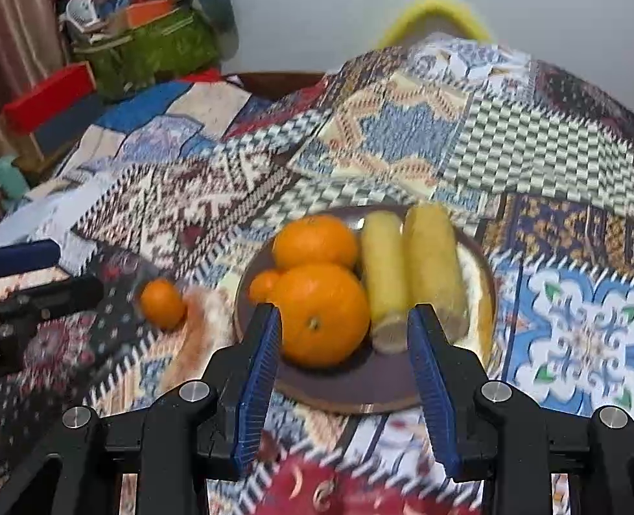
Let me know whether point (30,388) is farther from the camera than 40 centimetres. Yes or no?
no

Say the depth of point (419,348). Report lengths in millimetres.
Estimated at 103 millimetres.

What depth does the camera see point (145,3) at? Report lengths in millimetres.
Approximately 1245 millimetres.

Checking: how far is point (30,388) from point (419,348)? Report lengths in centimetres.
Straight line: 31.2 centimetres.

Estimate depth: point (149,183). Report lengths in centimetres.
44.7 centimetres, roughly.

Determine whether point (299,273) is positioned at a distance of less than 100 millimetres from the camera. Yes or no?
no

